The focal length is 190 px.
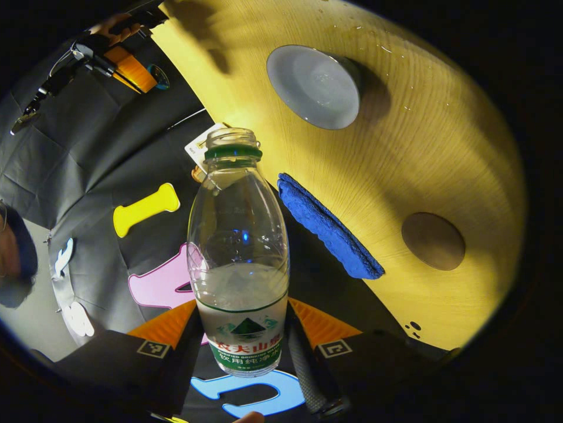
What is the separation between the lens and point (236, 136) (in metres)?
0.10

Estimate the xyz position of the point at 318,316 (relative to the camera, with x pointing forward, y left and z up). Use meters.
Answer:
(0.108, -0.029, -0.080)

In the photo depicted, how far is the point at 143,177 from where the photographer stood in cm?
65.5

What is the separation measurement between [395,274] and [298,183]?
0.30 metres

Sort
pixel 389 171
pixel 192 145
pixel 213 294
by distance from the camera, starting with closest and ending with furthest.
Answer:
pixel 213 294 → pixel 389 171 → pixel 192 145

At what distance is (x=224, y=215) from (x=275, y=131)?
0.27m

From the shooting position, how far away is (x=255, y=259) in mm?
95

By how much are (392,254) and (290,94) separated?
11.32 inches

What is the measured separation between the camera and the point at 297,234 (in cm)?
51.2

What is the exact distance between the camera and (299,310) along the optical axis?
0.12 m

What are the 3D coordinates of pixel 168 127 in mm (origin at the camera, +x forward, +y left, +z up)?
(586, 437, 395)

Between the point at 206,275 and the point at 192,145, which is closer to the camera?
the point at 206,275

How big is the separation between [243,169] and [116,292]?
0.69 metres

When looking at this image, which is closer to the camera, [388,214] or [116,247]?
[388,214]

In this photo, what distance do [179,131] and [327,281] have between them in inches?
32.21

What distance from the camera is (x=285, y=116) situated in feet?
0.79

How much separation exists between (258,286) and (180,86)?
74.5 cm

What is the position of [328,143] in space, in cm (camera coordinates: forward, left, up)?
(21.9, -6.3, 9.6)

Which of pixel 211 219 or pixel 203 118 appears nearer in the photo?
pixel 211 219

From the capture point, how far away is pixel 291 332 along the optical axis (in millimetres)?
103

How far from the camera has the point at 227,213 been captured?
0.09 m

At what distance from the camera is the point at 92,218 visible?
0.53m

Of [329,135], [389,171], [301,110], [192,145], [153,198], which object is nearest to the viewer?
[301,110]
